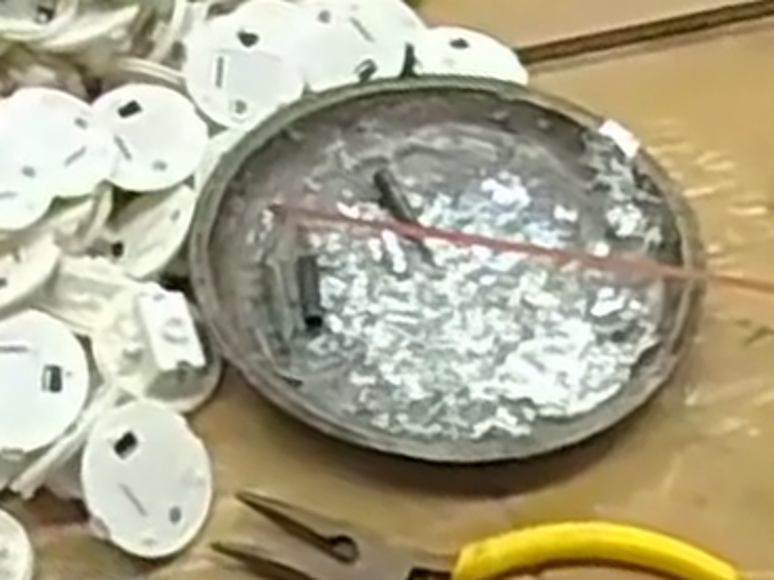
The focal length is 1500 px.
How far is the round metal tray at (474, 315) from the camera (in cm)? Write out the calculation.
Edge pixels: (184, 260), (703, 260)
Actual span ≈ 15.4 cm
Apparent span = 703 - 184 = 519 px
Distance from the camera = focal length × actual span / apparent span = 1500 × 15.4 / 519 = 44.5 cm
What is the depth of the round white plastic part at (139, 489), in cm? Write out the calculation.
Edge pixels: (149, 399), (149, 560)
Actual span ≈ 4.2 cm
Apparent span = 560 - 399 = 161 px
Distance from the camera = focal length × actual span / apparent span = 1500 × 4.2 / 161 = 39.1 cm
